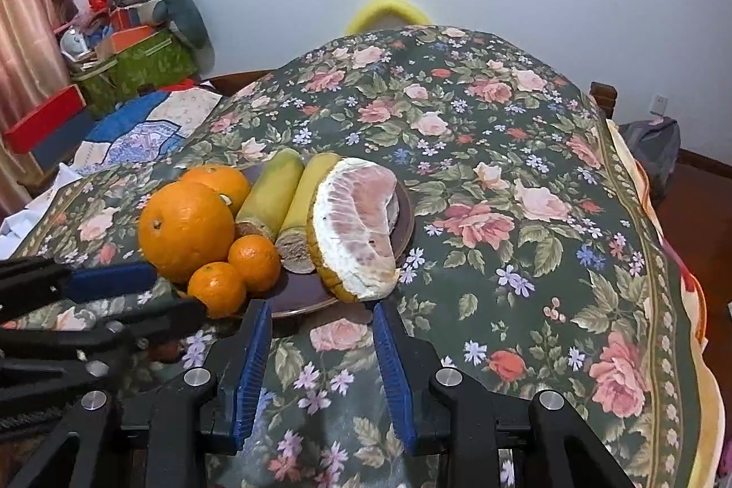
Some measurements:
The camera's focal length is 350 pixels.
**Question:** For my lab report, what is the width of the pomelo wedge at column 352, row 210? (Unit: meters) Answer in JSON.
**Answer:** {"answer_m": 0.052}

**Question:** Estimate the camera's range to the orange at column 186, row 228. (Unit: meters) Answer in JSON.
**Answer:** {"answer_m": 0.195}

